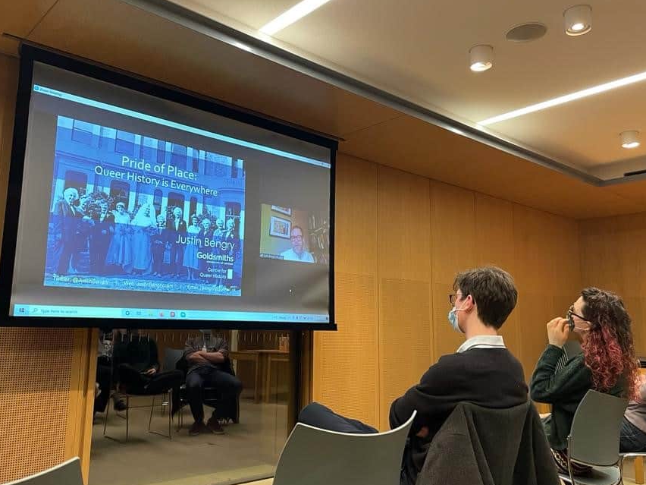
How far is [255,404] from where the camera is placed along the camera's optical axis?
410 centimetres

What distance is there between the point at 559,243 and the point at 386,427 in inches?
142

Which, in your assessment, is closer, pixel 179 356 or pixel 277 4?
pixel 277 4

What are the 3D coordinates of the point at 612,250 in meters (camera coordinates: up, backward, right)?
(-0.10, -7.04, 3.56)

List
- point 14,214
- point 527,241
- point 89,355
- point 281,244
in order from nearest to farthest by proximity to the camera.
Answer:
point 14,214
point 89,355
point 281,244
point 527,241

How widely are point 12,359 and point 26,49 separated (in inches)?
63.7

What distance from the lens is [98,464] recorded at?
3274mm

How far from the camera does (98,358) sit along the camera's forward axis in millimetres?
3324

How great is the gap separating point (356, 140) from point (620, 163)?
290cm

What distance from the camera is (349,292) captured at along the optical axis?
4563 mm

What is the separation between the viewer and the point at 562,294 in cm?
684

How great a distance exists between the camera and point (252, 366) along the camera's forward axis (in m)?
4.07

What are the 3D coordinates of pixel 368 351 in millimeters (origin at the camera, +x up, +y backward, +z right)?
(-897, -4664, 378)

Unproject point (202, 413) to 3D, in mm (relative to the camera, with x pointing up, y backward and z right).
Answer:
(-1167, -3822, -827)

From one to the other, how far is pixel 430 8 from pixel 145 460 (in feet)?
10.2

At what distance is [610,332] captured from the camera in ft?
9.42

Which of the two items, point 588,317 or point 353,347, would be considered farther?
point 353,347

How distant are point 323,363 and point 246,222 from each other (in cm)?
135

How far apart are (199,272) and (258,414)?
1.31m

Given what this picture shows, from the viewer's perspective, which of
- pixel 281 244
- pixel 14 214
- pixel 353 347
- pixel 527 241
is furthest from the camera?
pixel 527 241

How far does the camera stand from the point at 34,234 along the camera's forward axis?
9.27ft

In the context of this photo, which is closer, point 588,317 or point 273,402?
point 588,317

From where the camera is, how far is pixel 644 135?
4.76 metres
